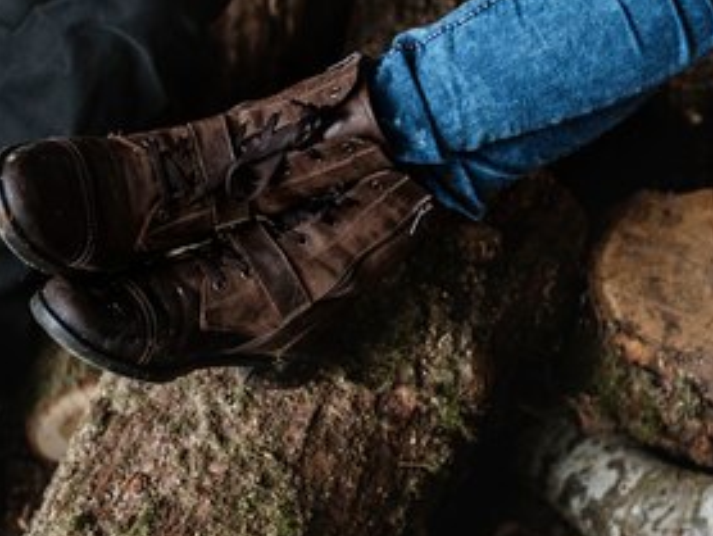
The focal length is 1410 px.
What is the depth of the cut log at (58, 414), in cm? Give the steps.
Endpoints: (83, 363), (37, 456)
Real span ≈ 21.4 cm
Apparent span = √((83 - 37)² + (456 - 363)²) = 104 px
Distance from the camera = focal length · real span / apparent span = 1410 · 21.4 / 104 = 290.1 cm
